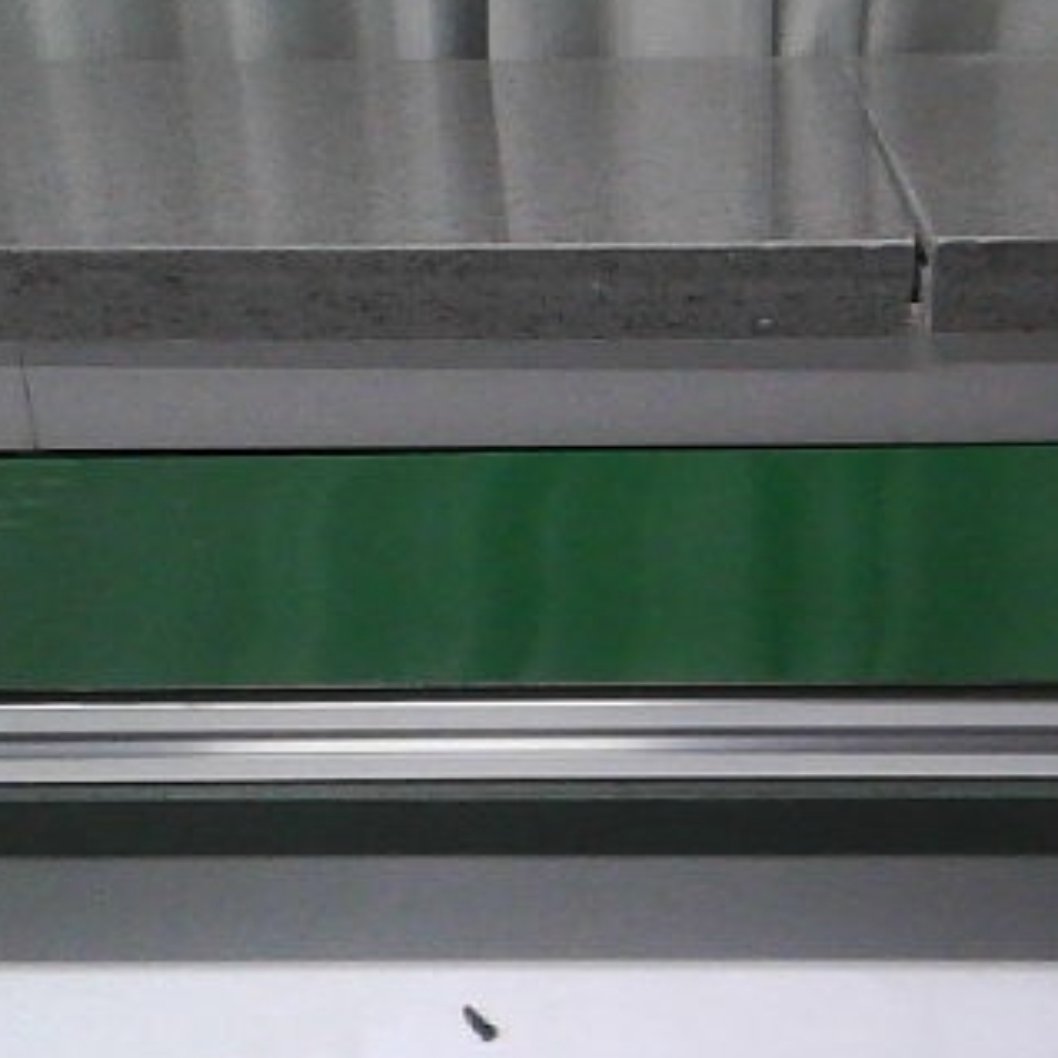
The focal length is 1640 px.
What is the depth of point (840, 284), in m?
0.638
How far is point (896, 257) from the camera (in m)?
0.637
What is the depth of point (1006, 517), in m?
0.442
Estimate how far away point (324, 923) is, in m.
0.398
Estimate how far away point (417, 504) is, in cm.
46.2
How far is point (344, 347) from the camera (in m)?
0.677
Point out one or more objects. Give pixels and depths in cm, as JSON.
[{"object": "grey rear conveyor panel", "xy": [247, 397], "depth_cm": 68.9}]
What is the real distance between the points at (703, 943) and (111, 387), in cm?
42.5
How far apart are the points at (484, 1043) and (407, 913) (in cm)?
5.4
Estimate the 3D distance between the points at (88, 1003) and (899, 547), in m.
0.226
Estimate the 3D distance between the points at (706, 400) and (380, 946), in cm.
35.2
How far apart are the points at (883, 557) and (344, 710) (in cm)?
14.5
